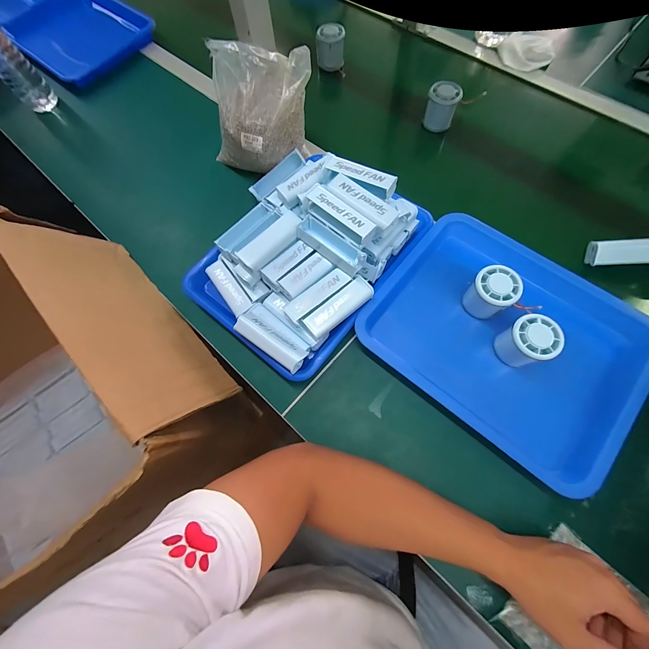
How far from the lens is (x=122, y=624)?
15.5 cm

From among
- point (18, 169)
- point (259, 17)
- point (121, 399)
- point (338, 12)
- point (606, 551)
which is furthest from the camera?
point (338, 12)

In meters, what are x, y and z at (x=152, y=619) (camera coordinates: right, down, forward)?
(-0.093, 0.159, 0.162)

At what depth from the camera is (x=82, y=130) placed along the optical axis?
25.32 inches

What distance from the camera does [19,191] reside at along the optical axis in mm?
779

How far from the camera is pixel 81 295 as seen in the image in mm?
377

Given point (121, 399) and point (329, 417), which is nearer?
point (121, 399)

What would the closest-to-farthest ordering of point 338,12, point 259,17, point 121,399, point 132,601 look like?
point 132,601, point 121,399, point 259,17, point 338,12

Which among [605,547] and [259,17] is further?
[259,17]

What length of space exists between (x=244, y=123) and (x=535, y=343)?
0.51 metres

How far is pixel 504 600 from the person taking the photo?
1.054 ft

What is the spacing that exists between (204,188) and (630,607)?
830mm

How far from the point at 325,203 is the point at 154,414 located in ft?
1.04

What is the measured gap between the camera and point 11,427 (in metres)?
0.61

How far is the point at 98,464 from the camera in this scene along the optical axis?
0.36 m

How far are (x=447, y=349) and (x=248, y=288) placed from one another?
0.31 m

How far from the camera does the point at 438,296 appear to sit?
0.47 meters

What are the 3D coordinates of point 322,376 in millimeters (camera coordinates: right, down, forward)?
(-3, 73, 421)

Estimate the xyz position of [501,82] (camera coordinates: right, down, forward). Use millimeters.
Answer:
(416, -570, 710)

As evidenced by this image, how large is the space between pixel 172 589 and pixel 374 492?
0.21 m

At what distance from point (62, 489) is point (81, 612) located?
25.1 centimetres

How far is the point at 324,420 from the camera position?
1.319 ft

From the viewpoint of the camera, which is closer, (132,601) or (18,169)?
(132,601)
